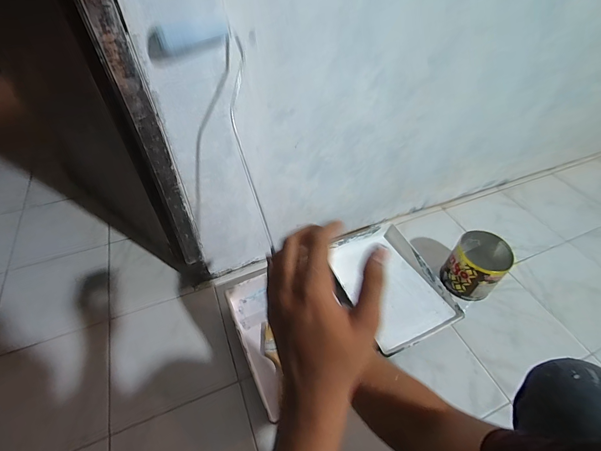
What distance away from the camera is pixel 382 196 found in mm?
1095

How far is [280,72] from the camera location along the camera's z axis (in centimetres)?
62.6

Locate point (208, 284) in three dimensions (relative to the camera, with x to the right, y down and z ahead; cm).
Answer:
(-30.1, 19.3, 99.9)

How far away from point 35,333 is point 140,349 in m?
0.331

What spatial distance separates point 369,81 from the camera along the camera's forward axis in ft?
2.366

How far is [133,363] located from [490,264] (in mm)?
1109

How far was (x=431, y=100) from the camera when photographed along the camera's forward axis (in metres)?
0.872

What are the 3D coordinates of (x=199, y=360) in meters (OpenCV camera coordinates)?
(-0.271, 0.363, 0.821)

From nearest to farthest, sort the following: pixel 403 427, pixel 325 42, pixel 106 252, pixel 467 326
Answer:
pixel 403 427
pixel 325 42
pixel 467 326
pixel 106 252

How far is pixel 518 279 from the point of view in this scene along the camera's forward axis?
1.055m

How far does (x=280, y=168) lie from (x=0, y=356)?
927mm

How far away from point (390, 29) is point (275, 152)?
0.367m

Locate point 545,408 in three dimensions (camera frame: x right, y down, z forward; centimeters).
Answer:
(33.4, 25.0, 41.7)

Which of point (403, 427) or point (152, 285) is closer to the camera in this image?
point (403, 427)

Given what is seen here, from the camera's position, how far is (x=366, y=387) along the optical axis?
447 mm

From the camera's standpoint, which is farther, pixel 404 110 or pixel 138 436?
pixel 404 110

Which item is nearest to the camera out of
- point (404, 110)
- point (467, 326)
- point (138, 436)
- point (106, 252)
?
point (138, 436)

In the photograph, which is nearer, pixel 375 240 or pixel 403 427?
pixel 403 427

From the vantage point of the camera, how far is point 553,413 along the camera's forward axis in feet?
1.343

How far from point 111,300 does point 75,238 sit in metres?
0.333

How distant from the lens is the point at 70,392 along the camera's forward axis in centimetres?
77.3

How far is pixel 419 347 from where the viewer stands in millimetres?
849

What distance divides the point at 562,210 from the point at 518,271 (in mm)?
561
